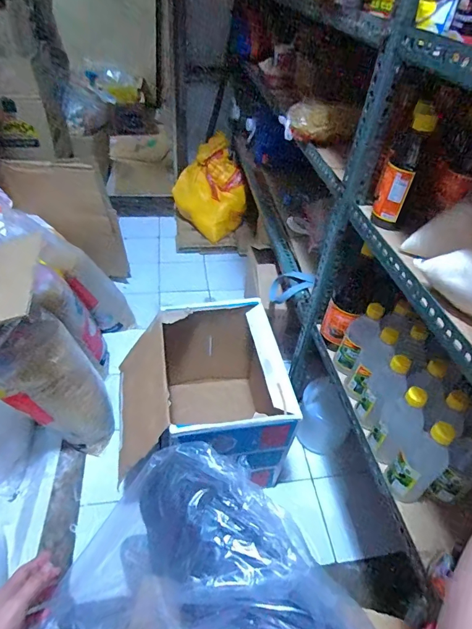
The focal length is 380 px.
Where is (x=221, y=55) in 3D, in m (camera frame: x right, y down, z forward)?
(-0.060, -1.060, 1.559)

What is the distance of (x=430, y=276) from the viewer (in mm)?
494

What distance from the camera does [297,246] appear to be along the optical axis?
1150 millimetres

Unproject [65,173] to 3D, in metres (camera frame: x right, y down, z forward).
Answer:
(-0.525, -0.432, 1.170)

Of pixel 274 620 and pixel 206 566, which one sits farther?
pixel 206 566

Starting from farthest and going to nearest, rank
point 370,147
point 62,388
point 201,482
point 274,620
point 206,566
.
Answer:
point 62,388
point 370,147
point 201,482
point 206,566
point 274,620

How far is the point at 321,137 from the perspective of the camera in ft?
2.779

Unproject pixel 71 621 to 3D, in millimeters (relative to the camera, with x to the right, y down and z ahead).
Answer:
(-223, 416, 515)

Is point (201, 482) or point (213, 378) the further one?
point (213, 378)

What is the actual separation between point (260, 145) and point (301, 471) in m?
1.174

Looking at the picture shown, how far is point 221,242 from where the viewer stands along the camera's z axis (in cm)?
179.2

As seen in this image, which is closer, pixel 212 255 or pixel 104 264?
pixel 104 264

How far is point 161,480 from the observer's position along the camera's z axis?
0.573 metres

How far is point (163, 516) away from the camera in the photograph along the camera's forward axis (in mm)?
542

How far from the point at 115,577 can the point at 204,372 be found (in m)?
0.644

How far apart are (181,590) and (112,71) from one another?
2697 millimetres

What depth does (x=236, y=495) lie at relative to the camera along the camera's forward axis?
530mm

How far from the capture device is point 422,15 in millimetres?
469

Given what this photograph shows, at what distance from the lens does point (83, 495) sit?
944mm

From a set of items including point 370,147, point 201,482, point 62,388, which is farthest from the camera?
point 62,388

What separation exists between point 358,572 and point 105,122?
2.174m

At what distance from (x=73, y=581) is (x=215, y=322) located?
641mm

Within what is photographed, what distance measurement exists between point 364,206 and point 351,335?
24.7cm
